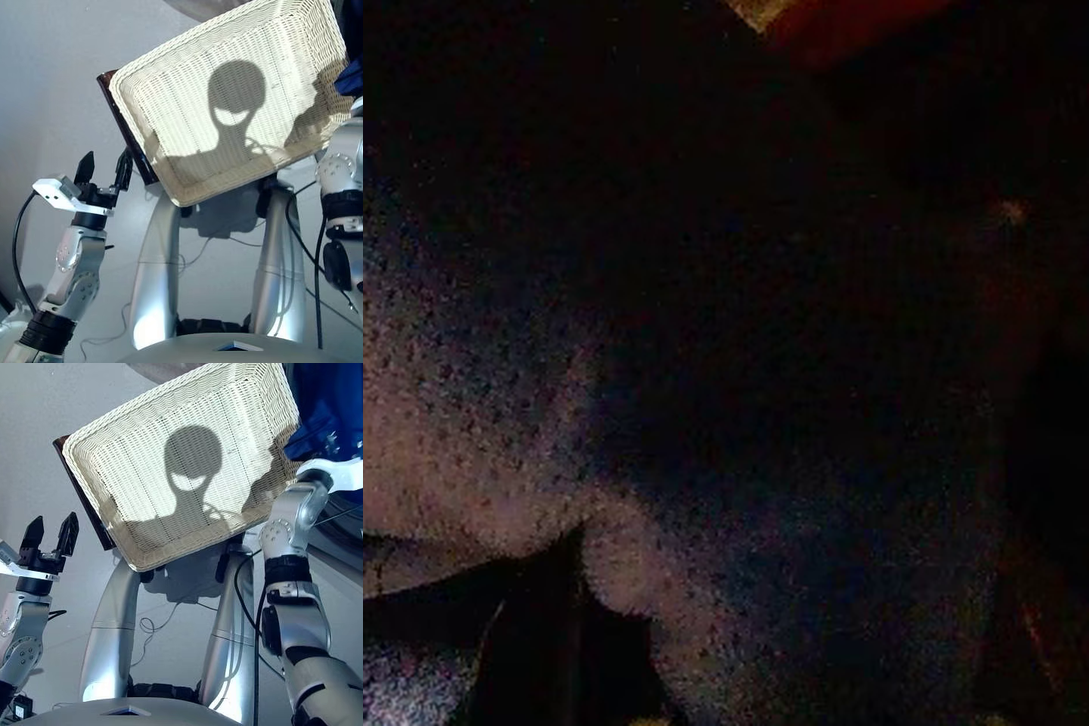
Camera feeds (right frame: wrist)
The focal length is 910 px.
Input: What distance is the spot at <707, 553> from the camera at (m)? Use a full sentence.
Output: The z-distance from the camera to the spot at <707, 553> is 0.077 metres.
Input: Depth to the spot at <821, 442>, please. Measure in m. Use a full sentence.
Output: The depth at the spot at <821, 442> is 0.080 metres.
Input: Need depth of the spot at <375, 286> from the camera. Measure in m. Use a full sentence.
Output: The distance between the camera and the spot at <375, 286> comes out to 0.080 metres.
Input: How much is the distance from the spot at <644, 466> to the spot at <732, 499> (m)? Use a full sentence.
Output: As the crow flies, the spot at <644, 466> to the spot at <732, 499> is 0.008 metres.
